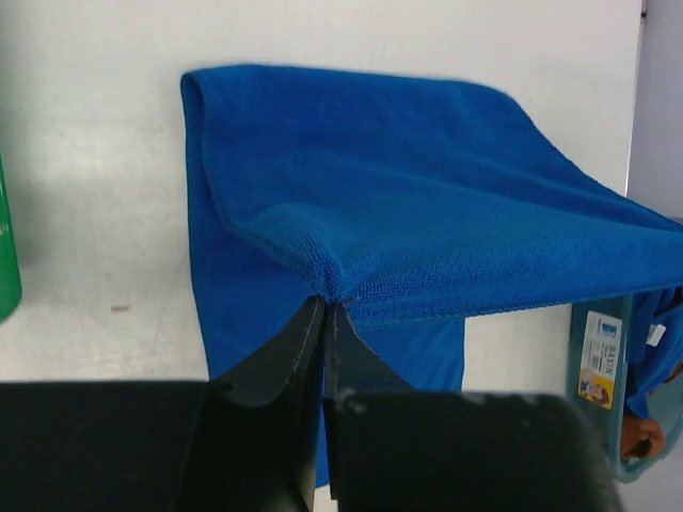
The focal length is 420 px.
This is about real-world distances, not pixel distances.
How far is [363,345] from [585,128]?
605mm

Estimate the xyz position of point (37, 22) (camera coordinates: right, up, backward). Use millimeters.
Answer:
(-176, 139, -243)

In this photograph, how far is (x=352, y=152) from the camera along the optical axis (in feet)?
1.13

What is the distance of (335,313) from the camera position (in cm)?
12.6

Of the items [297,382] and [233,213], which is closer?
[297,382]

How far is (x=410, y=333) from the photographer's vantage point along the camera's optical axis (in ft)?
1.41

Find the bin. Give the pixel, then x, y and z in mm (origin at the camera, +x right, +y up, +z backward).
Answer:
(598, 357), at (352, -132, -565)

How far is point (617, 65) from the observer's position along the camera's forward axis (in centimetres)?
59.0

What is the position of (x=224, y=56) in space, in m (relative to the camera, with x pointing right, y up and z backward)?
(-0.083, 0.148, -0.301)

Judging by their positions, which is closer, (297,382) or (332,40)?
(297,382)

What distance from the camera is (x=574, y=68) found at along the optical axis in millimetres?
535

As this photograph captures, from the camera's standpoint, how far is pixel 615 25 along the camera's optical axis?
57.5 centimetres

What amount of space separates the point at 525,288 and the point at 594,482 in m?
0.18

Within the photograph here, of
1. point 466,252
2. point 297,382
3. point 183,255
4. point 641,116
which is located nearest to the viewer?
point 297,382

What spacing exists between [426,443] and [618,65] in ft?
2.44

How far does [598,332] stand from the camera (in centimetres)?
56.3

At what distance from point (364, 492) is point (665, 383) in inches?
33.34

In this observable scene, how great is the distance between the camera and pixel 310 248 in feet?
0.49

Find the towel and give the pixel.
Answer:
[427, 203]
